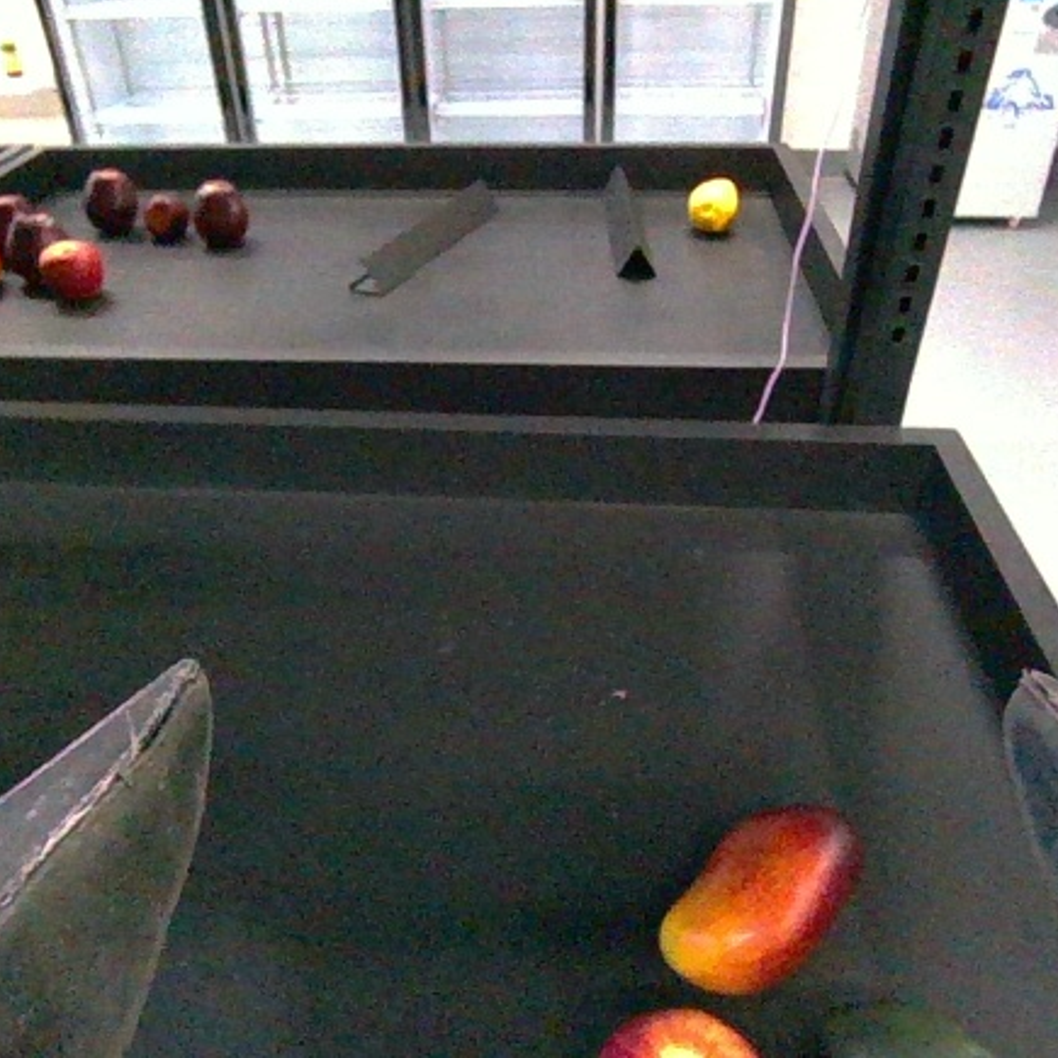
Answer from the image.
[INFO] max dimension of the red fruit at (779, 876): 113 millimetres
[INFO] closer to camera (the dark tray at (514, 657) vs the lemon at (713, 200)): the dark tray
[INFO] the lemon at (713, 200) distance from the dark tray at (514, 657): 855 millimetres
[INFO] depth at the red fruit at (779, 876): 468 millimetres
